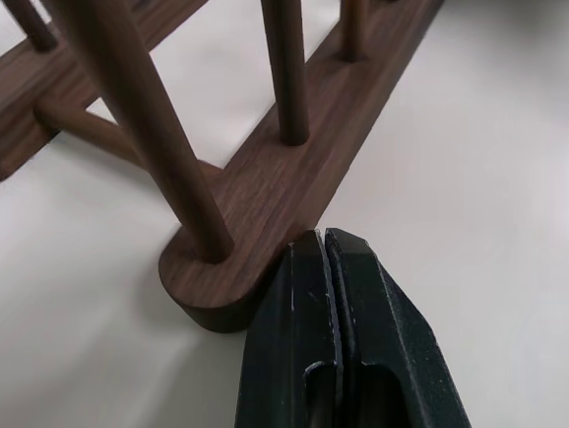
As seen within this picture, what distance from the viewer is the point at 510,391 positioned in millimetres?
85

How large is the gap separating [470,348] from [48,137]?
0.524 feet

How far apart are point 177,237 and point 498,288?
0.266 feet

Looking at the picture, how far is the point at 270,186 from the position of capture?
0.327 feet

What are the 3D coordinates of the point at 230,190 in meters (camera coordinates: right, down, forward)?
(-0.014, -0.006, 0.100)

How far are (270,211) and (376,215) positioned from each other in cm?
3.5

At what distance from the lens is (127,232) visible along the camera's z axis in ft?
0.38

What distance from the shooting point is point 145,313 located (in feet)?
0.33

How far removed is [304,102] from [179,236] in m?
0.05

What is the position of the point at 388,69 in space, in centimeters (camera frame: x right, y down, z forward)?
(3.4, -4.7, 12.7)

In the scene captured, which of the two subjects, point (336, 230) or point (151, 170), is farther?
point (336, 230)

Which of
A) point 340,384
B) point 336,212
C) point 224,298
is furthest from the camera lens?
point 336,212

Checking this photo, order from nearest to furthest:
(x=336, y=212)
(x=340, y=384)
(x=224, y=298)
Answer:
(x=340, y=384)
(x=224, y=298)
(x=336, y=212)

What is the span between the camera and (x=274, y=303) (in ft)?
0.23

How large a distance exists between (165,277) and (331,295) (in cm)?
4.0

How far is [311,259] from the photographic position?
0.263ft

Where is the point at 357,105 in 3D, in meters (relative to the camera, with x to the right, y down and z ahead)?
(0.022, -0.033, 0.116)

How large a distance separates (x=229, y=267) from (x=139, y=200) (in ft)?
0.17

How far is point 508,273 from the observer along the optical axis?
0.10 metres

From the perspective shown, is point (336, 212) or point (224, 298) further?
point (336, 212)

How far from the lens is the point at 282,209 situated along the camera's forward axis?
0.313 ft

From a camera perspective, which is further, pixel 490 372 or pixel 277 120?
pixel 277 120

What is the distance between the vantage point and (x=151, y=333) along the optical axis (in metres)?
0.10
